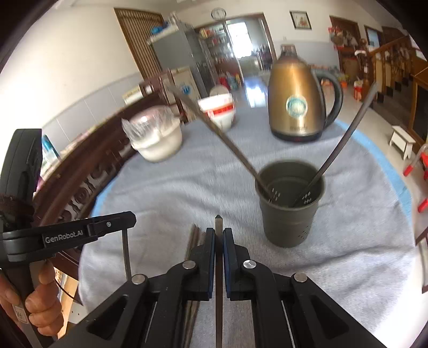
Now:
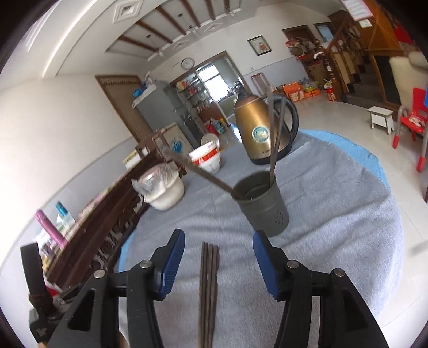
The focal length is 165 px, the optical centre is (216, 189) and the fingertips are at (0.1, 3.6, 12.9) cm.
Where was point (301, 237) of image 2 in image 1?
[320, 264]
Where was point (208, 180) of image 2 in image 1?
[225, 144]
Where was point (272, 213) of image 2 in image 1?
[302, 227]
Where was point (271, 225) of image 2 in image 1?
[291, 237]
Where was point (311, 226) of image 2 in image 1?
[332, 251]
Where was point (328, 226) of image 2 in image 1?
[351, 260]
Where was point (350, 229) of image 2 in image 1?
[370, 272]
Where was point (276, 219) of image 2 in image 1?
[302, 233]
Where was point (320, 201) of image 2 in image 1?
[348, 220]
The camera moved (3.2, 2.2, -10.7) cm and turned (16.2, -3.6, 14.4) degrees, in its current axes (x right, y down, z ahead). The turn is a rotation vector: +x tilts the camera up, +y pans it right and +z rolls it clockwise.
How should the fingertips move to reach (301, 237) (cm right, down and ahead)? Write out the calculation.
Same point in image 1: (320, 264)
Lens distortion: too large to triangulate
Depth: about 24.1 cm
Right of the camera: about 14.2 cm
Down from the camera: about 8.1 cm
From the fingertips = (right, down, depth) - fingertips = (14.2, 8.1, 24.1) - (0.1, 3.6, 12.9) = (14.1, 4.5, 11.2) cm
Between the fingers? no
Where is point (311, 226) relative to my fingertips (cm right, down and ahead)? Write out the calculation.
Same point in image 1: (332, 251)
Lens distortion: too large to triangulate
Depth: about 25.1 cm
Right of the camera: about 16.8 cm
Down from the camera: about 6.6 cm
From the fingertips = (right, down, depth) - fingertips = (16.8, 6.6, 25.1) - (0.1, 3.6, 12.9) = (16.7, 3.0, 12.2) cm
Between the fingers? no
